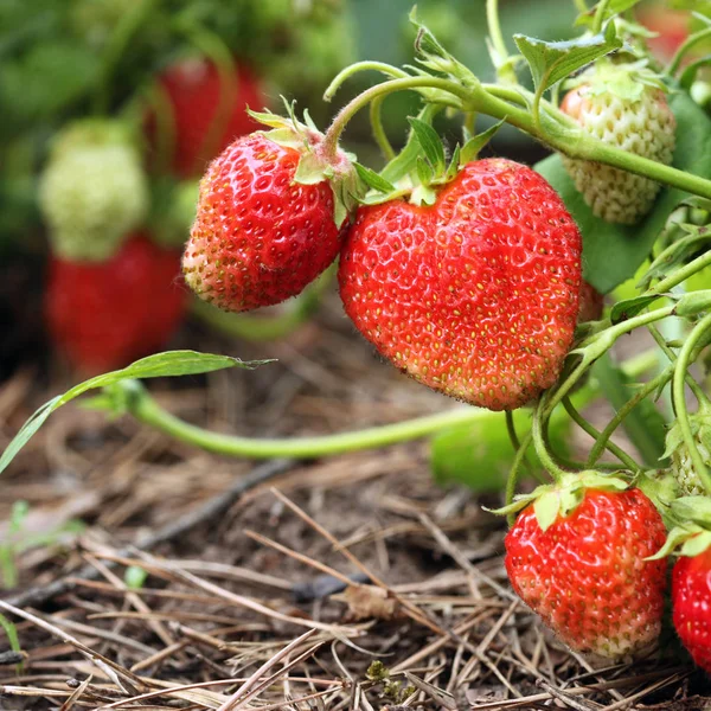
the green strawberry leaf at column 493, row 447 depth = 34.8 centimetres
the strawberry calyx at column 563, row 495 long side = 2.3 centimetres
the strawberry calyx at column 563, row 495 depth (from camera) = 24.4 centimetres
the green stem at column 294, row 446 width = 0.4 centimetres
